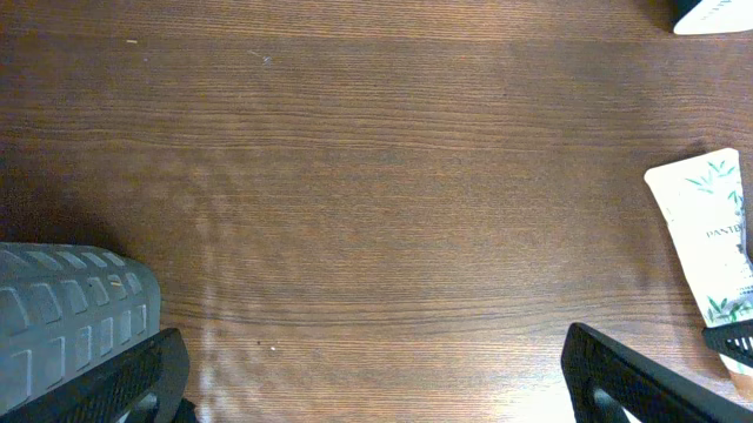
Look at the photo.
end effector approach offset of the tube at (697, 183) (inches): 10
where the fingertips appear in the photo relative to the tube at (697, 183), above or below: below
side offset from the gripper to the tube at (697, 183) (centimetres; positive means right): 30
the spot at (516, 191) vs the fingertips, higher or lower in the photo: higher
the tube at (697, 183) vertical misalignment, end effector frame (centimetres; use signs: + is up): -6
